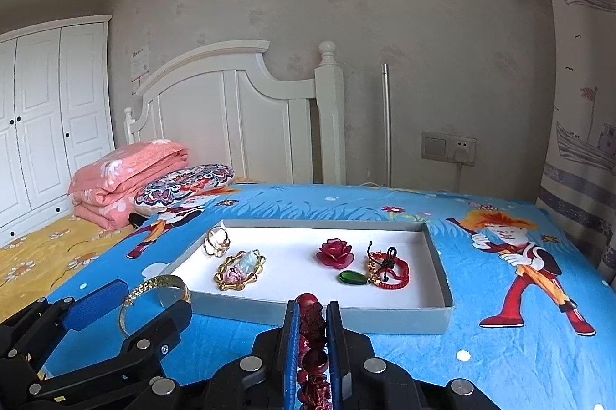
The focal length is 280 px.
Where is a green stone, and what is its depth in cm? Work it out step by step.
Pixel: (349, 277)
Edge pixels: (338, 277), (366, 277)
Size in pixels = 366 − 338 = 28 px
Physical size ≈ 3.0 cm
Depth = focal length × physical size ÷ size in pixels = 280 × 3.0 ÷ 28 = 30.0 cm
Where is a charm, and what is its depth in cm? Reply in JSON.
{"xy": [238, 270], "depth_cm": 30.7}
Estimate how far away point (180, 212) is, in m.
0.54
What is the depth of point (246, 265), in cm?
31.6
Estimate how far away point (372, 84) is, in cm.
80.4
